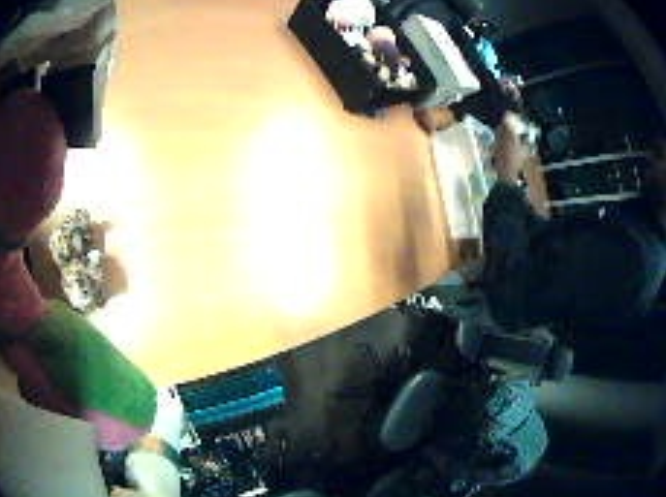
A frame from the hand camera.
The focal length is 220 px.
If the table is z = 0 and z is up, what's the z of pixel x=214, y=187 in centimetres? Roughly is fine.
0 centimeters

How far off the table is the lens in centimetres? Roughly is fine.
43 centimeters

